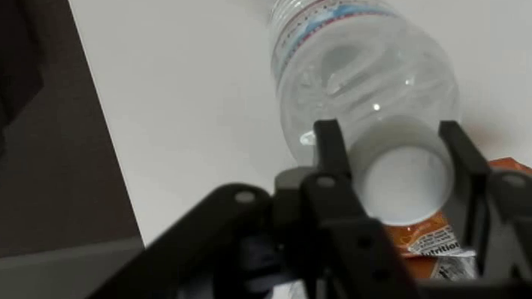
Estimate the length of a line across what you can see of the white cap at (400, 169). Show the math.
Physical span ~ 2.8 cm
Edges: (377, 122), (425, 218)
Span in the image = sqrt((425 - 377)**2 + (218 - 122)**2) = 107 px
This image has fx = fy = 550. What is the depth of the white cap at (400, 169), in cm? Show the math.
Distance from the camera = focal length * physical span / span in the image = 550 * 2.8 / 107 = 14.4 cm
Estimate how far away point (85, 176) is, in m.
1.295
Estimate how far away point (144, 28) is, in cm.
33.5
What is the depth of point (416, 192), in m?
0.144
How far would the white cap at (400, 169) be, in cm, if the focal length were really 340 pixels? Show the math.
Distance from the camera = focal length * physical span / span in the image = 340 * 2.8 / 107 = 8.9 cm
